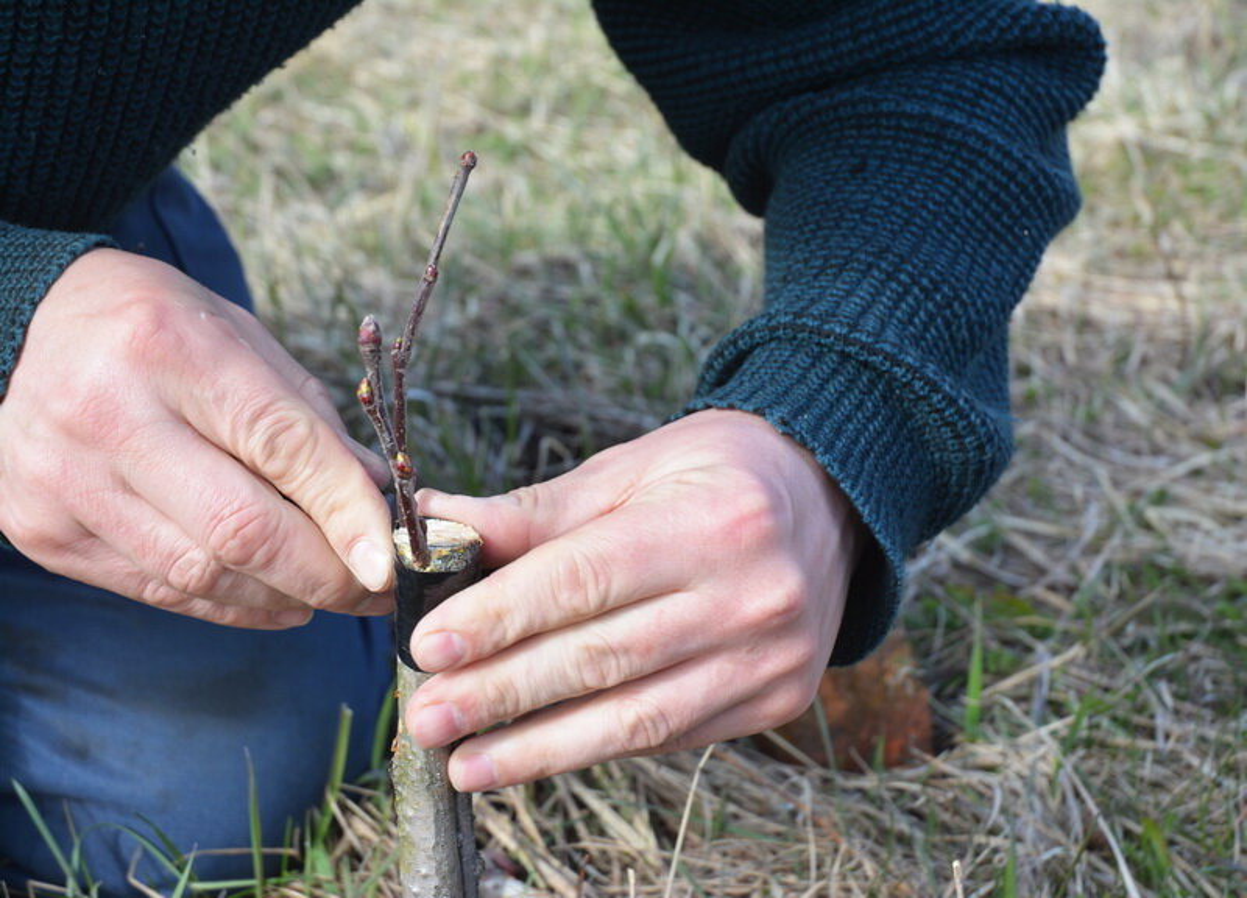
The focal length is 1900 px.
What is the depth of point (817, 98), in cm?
66.9
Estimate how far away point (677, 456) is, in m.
0.53
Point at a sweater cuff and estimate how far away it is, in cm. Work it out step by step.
Position in the image: (845, 451)
Opposite edges: (780, 335), (895, 616)
Span in pixels = √((895 - 780)² + (616 - 335)²) = 304 px
Physical span ≈ 9.3 cm
Depth = focal length × physical span / span in pixels = 1900 × 9.3 / 304 = 58.1 cm
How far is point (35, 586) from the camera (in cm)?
68.4
